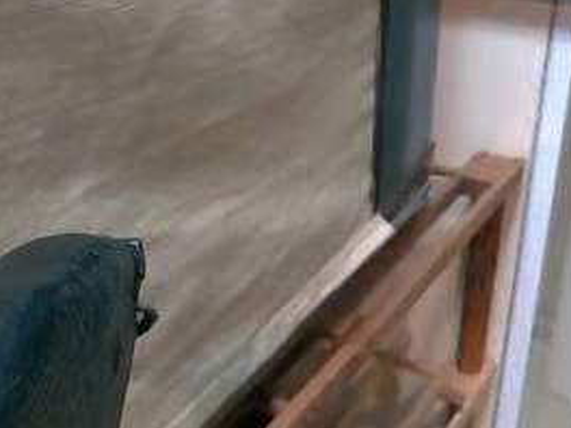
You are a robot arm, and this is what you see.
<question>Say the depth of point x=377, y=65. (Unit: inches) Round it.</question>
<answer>Close to 16 in.</answer>
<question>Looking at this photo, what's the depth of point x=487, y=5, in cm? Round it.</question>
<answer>Roughly 57 cm.</answer>
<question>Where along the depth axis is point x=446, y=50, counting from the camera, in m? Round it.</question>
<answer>Point x=446, y=50 sits about 0.59 m away.</answer>
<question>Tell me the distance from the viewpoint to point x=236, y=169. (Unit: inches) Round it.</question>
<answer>The camera is 12 in from point x=236, y=169.</answer>
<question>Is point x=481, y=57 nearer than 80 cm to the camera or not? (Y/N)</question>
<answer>Y</answer>
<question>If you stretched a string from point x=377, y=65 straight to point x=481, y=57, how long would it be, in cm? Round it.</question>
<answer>My estimate is 21 cm.</answer>
